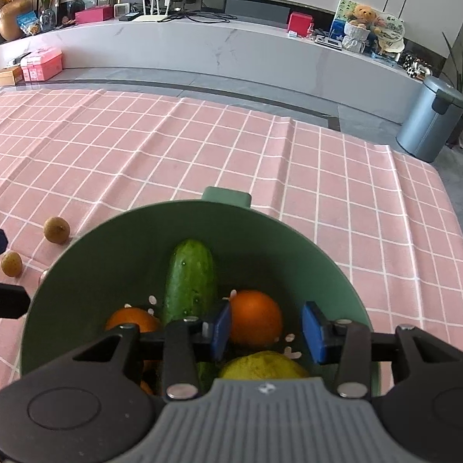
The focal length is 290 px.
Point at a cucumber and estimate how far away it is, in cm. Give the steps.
Location: (192, 279)
Edge pixels: (166, 280), (216, 289)
Size in pixels = sqrt((216 - 166)^2 + (289 - 280)^2) = 51 px
True size ≈ 3.1 cm
Depth = focal length * true size / size in pixels = 290 * 3.1 / 51 = 17.6 cm
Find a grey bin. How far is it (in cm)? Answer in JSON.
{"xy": [439, 108], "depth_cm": 102.0}
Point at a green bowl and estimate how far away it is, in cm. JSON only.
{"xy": [117, 265], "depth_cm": 17.1}
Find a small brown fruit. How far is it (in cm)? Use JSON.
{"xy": [56, 230], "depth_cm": 20.9}
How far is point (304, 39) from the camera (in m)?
1.222
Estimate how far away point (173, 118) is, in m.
0.371
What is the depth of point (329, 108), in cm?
137.7
